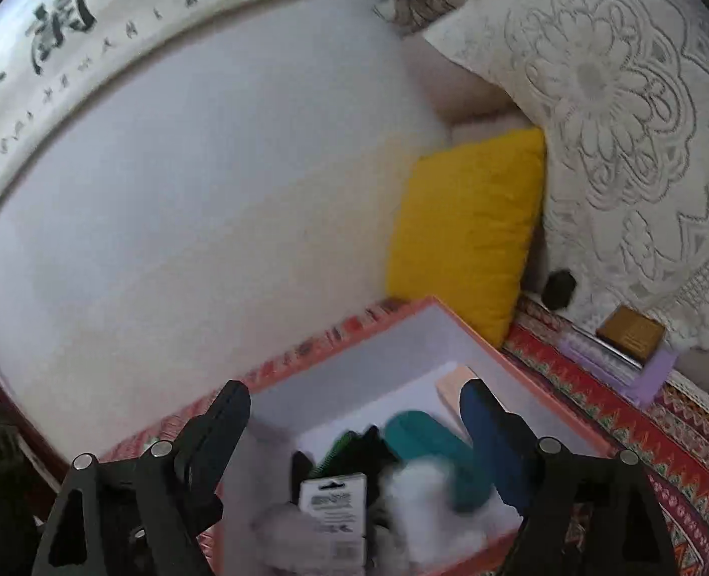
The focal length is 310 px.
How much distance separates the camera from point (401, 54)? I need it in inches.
25.2
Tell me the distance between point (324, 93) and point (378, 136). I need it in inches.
6.7
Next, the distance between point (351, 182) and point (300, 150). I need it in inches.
5.7
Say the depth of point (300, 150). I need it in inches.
25.8
